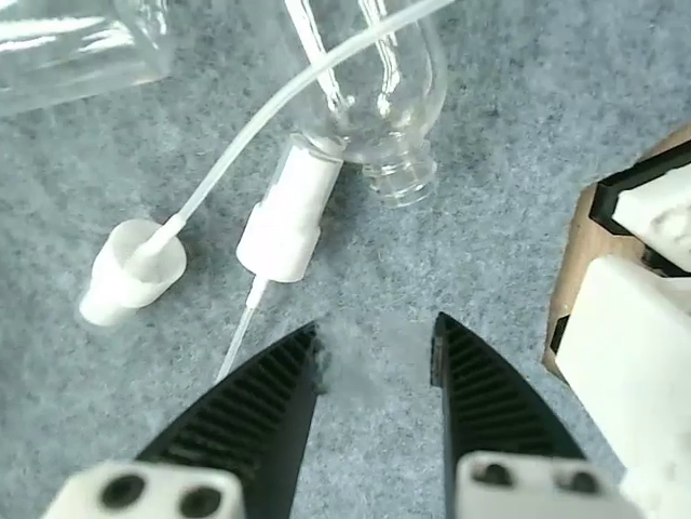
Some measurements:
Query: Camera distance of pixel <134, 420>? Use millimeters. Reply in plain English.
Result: Pixel <134, 420> appears at a camera distance of 201 millimeters.
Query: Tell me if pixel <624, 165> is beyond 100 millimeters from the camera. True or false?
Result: True
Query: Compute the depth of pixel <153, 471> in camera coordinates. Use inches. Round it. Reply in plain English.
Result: Pixel <153, 471> has a depth from the camera of 3 inches.
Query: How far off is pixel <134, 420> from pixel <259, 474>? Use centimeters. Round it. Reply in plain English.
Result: distance from pixel <259, 474> to pixel <134, 420> is roughly 14 centimeters
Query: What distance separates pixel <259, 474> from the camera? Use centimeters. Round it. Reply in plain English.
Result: Looking through the camera, pixel <259, 474> is about 8 centimeters away.
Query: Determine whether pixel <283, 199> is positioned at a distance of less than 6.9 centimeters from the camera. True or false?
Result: False
